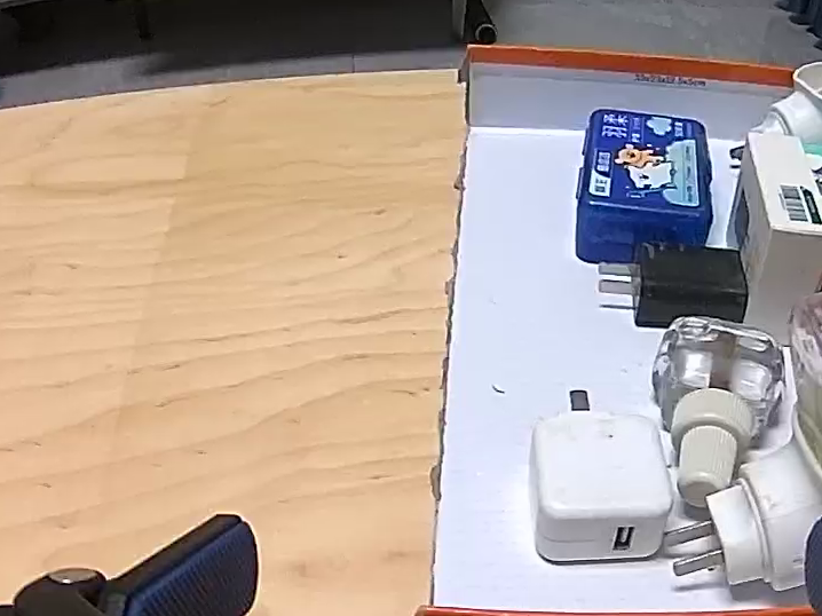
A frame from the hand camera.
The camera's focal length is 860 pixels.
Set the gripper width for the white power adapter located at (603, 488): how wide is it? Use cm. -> 4.2
